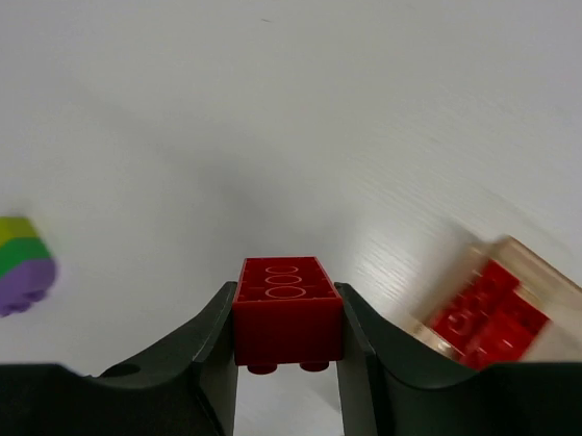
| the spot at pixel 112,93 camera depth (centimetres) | 33.2 |
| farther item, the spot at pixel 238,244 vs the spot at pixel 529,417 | spot at pixel 238,244 |
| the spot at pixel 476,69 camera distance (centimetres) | 30.6 |
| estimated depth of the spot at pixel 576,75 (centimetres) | 29.9 |
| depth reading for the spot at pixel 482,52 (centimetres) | 30.7 |
